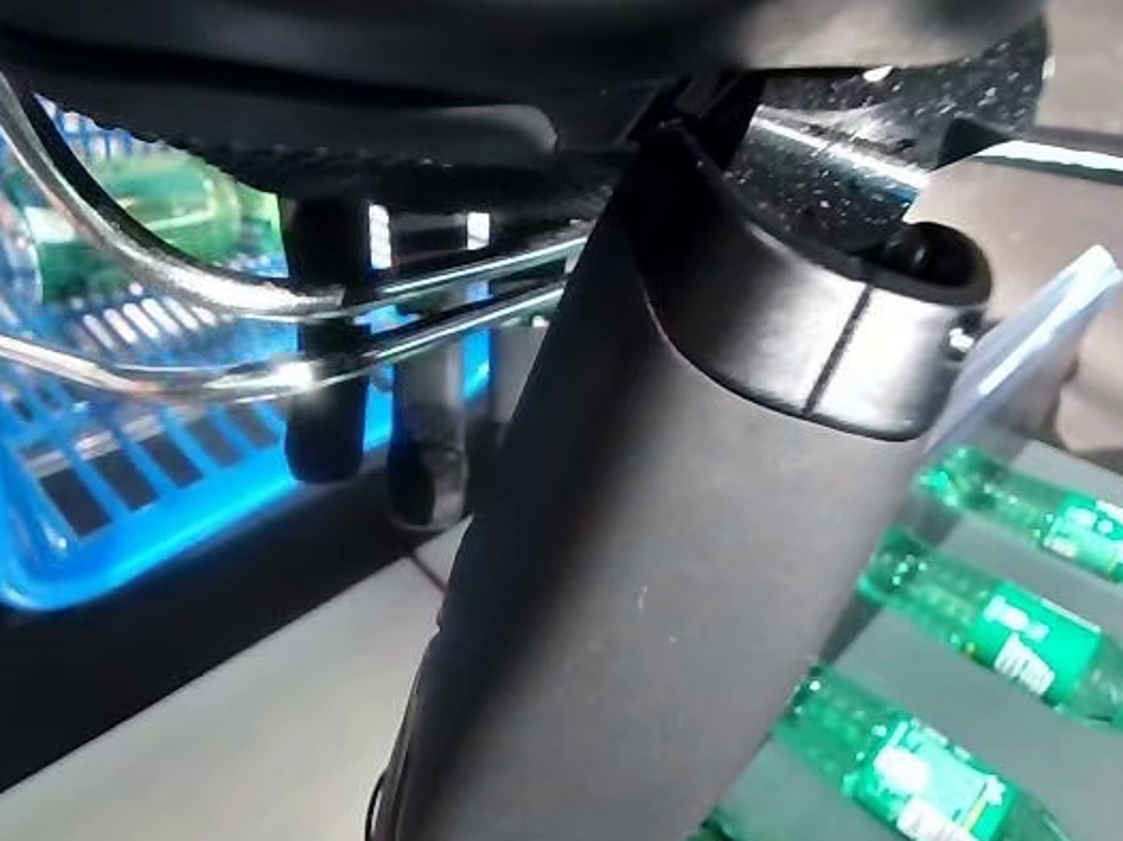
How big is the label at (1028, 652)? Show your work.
Real size ≈ 5.2 cm
Opposite edges: (1014, 679), (1053, 605)
Size in the image = √((1053 − 1014)² + (679 − 605)²) = 84 px
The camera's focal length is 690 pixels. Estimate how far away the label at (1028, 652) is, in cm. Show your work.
Distance from the camera = focal length × real size / size in the image = 690 × 5.2 / 84 = 42.7 cm
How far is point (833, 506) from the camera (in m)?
0.065
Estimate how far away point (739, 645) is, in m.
0.071
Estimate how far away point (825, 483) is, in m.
0.064
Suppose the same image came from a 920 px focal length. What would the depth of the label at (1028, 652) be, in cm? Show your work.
Distance from the camera = focal length × real size / size in the image = 920 × 5.2 / 84 = 57.0 cm
